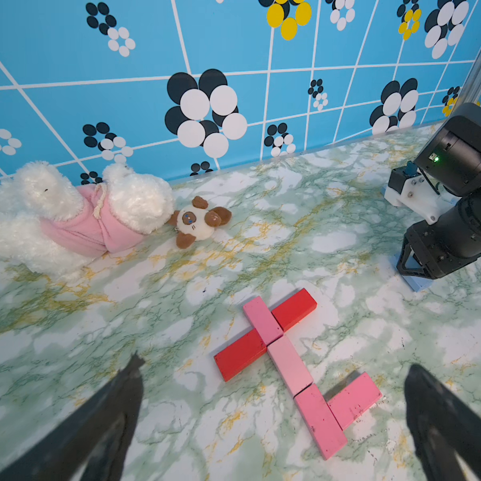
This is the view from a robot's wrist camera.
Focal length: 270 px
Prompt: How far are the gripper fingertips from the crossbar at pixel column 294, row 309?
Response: Approximately 29.3 cm.

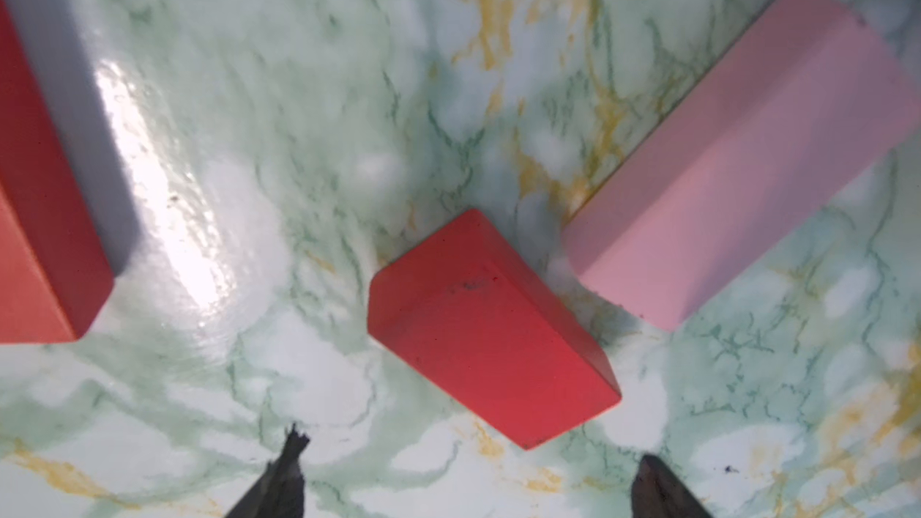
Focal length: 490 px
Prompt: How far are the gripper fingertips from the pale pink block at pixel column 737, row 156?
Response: Approximately 7.5 cm.

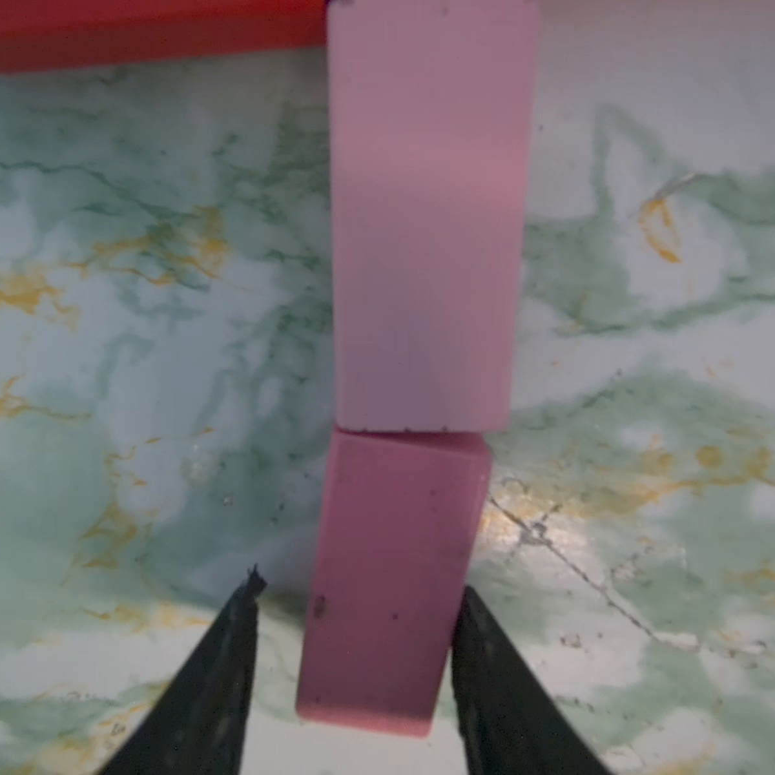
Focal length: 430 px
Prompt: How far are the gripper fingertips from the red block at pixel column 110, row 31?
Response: Approximately 10.7 cm.

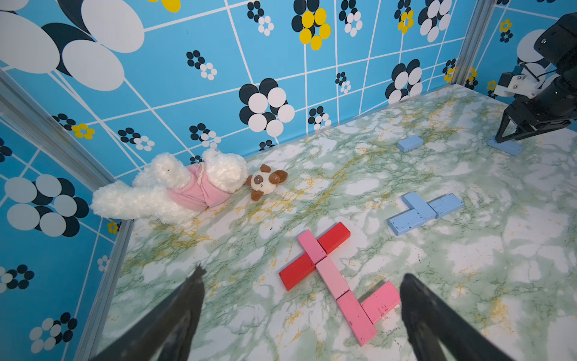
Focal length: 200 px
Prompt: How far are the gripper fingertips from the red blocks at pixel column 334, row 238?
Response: Approximately 31.8 cm.

